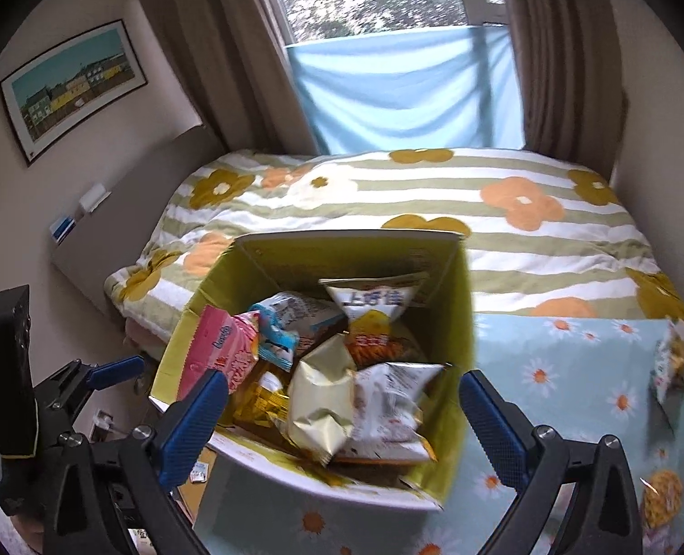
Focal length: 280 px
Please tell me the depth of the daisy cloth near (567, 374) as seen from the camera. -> 248 millimeters.
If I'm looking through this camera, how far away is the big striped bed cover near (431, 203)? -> 832 millimeters.
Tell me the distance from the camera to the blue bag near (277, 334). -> 308 millimeters.
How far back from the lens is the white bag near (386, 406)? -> 216 millimeters.
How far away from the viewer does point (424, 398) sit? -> 230 millimeters.
